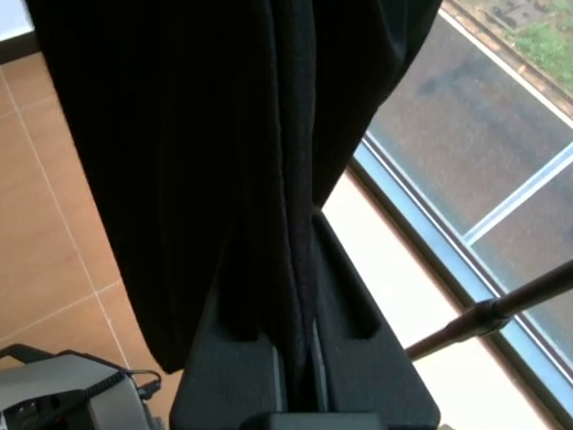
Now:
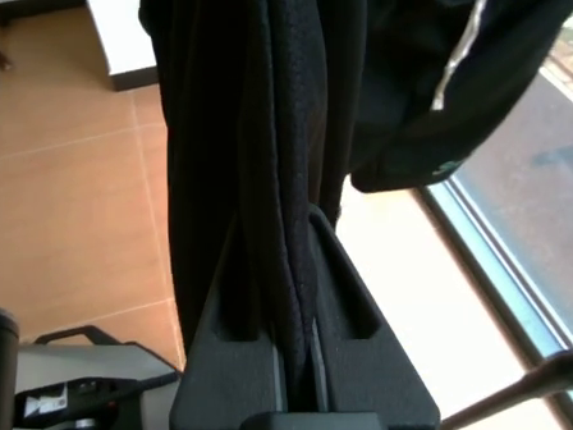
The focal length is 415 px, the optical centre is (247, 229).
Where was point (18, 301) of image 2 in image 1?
out of view
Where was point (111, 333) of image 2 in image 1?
[41, 346]
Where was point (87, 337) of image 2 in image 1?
[14, 357]
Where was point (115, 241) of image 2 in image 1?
[22, 242]
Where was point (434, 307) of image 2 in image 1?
[354, 247]
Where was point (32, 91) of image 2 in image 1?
out of view
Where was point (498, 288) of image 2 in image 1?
[407, 218]
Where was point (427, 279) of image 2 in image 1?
[345, 221]
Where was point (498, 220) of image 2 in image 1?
[399, 154]
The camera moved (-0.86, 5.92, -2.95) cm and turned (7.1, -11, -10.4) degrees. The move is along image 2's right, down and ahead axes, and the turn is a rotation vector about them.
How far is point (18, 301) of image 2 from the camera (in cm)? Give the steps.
Same point in image 1: out of view, so can't triangulate
Estimated depth ≈ 129.2 cm
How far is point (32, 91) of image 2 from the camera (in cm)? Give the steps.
Same point in image 1: out of view, so can't triangulate
Estimated depth ≈ 184.1 cm
